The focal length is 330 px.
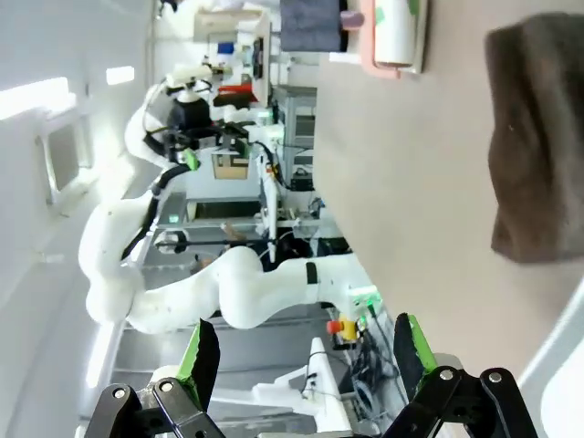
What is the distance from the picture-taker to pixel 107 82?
3.16 meters

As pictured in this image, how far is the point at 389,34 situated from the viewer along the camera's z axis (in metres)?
0.30

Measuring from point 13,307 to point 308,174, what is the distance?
7.187 ft

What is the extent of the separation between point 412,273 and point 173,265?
172.53 inches

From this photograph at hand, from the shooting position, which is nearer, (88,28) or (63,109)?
(63,109)

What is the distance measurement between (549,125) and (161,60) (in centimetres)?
594.8

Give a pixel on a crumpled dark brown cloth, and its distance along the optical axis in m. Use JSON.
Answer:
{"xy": [534, 137], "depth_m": 0.177}

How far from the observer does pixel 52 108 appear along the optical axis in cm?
205.7

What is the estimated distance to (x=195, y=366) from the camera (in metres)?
0.11

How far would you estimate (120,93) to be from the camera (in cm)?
361.5

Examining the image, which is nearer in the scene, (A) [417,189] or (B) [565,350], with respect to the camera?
(B) [565,350]

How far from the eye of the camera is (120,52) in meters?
3.46

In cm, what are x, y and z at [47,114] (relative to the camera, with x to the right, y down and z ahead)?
(-190.7, -86.3, 199.8)

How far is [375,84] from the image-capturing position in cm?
46.9

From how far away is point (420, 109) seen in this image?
13.93 inches

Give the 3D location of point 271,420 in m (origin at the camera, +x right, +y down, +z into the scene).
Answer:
(-0.175, 1.653, 2.487)

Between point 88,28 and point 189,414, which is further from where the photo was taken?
point 88,28

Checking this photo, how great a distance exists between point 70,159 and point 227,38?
144.19 inches
